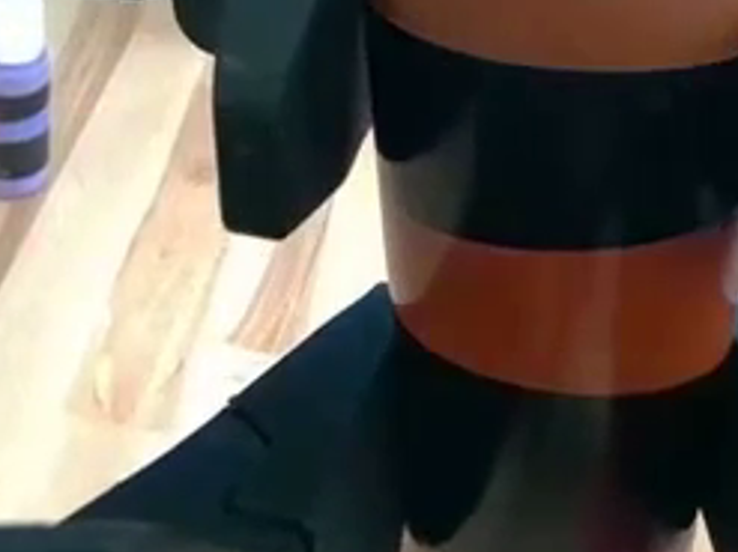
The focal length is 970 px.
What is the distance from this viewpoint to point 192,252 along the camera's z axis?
469mm

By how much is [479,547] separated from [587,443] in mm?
17

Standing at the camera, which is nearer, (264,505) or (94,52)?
(264,505)

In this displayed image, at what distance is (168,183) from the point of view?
495 millimetres

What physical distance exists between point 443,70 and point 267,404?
29 millimetres

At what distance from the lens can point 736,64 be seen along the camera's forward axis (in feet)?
0.210

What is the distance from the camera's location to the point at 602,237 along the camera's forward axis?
72 millimetres

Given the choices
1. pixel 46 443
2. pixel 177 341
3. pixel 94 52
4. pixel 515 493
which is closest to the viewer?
pixel 515 493

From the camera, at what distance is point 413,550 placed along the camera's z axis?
0.101 m

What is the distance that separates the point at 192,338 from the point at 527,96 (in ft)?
1.262

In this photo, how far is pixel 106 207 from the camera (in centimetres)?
47.6

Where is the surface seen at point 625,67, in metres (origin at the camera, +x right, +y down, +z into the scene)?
(0.017, -0.014, 0.063)

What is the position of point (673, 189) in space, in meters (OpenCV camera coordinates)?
(0.023, -0.006, 0.070)

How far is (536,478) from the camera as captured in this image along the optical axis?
0.086 m

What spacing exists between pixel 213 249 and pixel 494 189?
410mm

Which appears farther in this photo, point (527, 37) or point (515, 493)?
point (515, 493)

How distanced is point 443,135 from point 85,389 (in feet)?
1.198

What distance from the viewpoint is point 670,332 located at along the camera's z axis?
0.078m

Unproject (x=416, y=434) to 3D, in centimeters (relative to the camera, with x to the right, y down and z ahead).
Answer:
(0.5, 1.4, 9.2)

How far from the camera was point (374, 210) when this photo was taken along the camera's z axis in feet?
1.680

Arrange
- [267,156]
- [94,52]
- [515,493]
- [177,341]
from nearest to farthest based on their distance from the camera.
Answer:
[267,156] → [515,493] → [177,341] → [94,52]

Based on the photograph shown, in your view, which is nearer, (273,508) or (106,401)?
(273,508)

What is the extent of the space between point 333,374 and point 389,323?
1.3 centimetres
